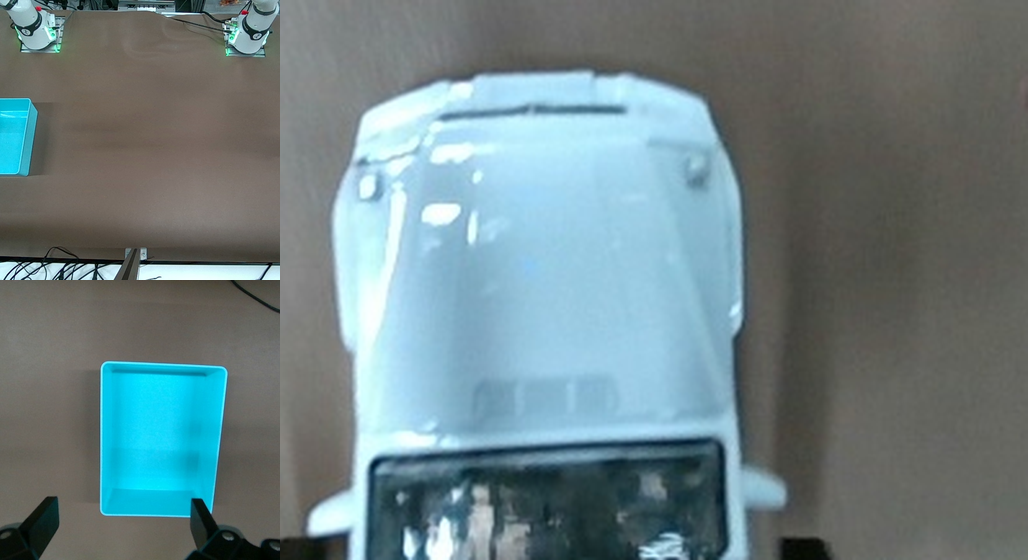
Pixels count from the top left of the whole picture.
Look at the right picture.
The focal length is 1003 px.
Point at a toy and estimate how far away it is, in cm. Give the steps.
Position in the image: (544, 315)
Edge pixels: (356, 438), (739, 438)
Apparent size = 739 - 356 = 383 px
True size ~ 4.7 cm
Depth = focal length * true size / apparent size = 1003 * 4.7 / 383 = 12.3 cm
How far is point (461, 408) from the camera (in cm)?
12.2
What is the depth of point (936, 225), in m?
0.153
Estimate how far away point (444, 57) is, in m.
0.144
